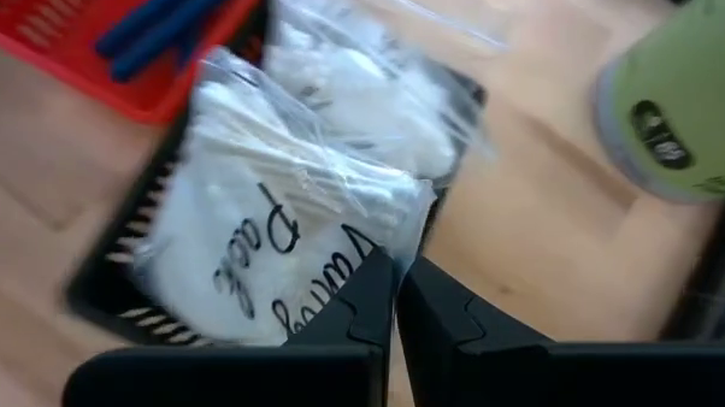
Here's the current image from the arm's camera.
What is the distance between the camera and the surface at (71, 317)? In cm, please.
18.5

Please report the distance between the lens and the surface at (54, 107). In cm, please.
20.6

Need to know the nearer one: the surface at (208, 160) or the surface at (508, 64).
surface at (208, 160)

